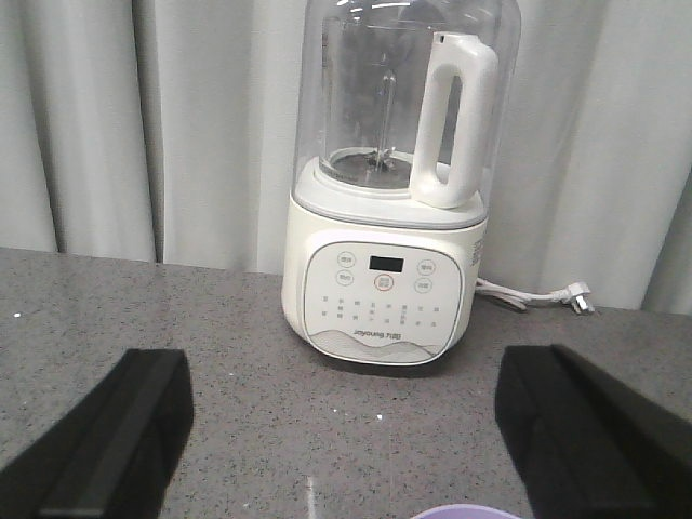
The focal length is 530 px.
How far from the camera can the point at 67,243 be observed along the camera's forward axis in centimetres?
73.4

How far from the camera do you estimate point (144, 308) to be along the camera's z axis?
628 millimetres

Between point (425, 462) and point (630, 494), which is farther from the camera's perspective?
point (425, 462)

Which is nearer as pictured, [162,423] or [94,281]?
[162,423]

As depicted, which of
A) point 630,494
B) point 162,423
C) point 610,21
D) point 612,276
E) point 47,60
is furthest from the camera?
point 612,276

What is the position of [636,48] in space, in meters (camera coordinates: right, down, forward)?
(0.318, -0.216, 0.604)

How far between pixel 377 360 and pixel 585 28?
428 millimetres

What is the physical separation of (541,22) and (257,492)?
0.538m

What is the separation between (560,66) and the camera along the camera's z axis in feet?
2.007

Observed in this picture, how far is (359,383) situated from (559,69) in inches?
16.18

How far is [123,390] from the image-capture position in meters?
0.091

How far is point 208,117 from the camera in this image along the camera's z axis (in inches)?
25.13

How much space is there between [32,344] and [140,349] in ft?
0.380

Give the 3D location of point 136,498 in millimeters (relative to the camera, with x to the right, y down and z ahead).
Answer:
(-30, 37, 78)

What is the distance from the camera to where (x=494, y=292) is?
2.267ft

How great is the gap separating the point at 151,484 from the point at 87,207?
27.68 inches

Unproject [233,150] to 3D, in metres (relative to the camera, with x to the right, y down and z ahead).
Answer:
(-0.142, -0.114, 0.664)

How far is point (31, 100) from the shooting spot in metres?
0.654

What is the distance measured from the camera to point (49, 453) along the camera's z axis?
0.076 metres

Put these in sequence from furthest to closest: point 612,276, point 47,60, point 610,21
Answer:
point 612,276 > point 47,60 > point 610,21

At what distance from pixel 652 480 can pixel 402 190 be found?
46.4cm

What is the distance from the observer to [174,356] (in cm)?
10.1
